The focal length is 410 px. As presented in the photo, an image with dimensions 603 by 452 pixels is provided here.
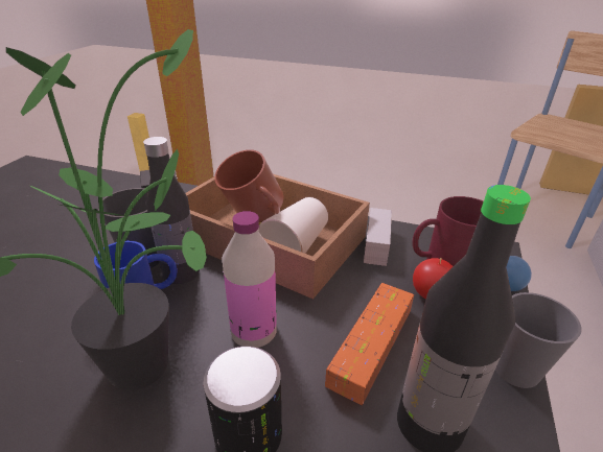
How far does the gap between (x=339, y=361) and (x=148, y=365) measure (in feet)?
0.74

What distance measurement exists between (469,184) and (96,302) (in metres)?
2.37

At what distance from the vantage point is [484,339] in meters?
0.34

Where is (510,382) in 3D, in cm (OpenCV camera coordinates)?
(26.3, 19.7, 51.4)

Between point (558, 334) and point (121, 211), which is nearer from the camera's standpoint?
point (558, 334)

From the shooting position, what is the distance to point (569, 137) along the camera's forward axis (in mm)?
1875

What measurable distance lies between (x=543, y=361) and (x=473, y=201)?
29.1cm

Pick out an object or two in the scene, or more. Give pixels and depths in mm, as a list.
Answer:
- bottle (463,331): 340 mm
- cup (300,221): 670 mm
- box (369,343): 522 mm
- mug (254,191): 664 mm

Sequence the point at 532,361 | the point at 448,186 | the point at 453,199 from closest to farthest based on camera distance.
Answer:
the point at 532,361 < the point at 453,199 < the point at 448,186

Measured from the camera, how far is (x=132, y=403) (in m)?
0.49

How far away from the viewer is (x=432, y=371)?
15.00 inches

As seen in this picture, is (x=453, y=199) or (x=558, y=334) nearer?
(x=558, y=334)

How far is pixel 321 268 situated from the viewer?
62.9 centimetres

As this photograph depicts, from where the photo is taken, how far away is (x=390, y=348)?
550 mm

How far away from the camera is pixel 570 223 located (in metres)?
2.12

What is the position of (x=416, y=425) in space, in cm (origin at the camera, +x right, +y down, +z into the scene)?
(12.1, 21.0, 43.0)

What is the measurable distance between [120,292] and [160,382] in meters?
0.14

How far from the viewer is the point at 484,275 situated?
32.8 centimetres
